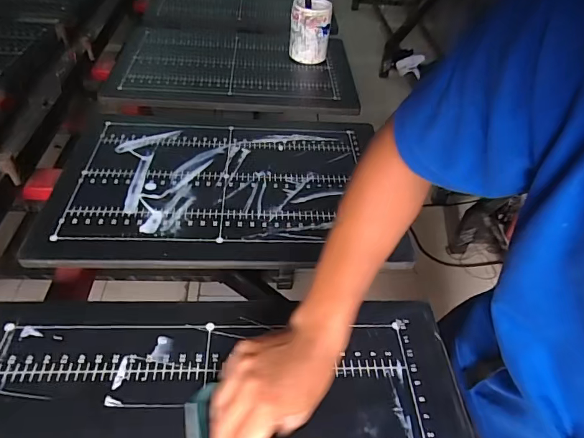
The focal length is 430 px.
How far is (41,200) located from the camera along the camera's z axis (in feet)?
2.59

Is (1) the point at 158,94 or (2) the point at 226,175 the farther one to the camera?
(1) the point at 158,94

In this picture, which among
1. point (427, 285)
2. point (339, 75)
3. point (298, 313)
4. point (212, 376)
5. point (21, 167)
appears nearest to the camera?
point (298, 313)

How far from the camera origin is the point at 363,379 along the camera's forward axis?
0.53 metres

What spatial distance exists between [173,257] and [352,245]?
0.33 metres

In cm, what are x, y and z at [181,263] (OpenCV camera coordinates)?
(-16.9, 6.8, 65.5)

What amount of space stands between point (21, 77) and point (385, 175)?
3.245 ft

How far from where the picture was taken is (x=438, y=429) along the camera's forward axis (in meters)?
0.49

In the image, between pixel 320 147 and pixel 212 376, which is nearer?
pixel 212 376

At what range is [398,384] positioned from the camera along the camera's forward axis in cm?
52.9

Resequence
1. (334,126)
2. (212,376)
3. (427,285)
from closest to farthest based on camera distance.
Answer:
(212,376)
(334,126)
(427,285)

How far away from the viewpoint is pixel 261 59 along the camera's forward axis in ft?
3.92

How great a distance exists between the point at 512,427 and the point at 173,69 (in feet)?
3.43

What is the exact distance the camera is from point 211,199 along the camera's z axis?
0.75 m

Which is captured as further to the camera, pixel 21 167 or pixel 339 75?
pixel 339 75

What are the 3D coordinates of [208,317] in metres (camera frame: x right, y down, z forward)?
(-0.113, 0.132, 0.577)

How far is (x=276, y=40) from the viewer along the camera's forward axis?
4.175 feet

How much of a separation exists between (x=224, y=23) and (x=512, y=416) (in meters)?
1.37

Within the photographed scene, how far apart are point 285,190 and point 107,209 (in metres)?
0.31

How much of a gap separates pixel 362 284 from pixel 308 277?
0.807 ft

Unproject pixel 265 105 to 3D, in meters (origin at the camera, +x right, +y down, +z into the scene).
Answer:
(-0.063, -0.270, 1.018)

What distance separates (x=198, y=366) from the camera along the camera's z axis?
527 mm

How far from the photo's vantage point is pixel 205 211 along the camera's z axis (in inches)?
28.78
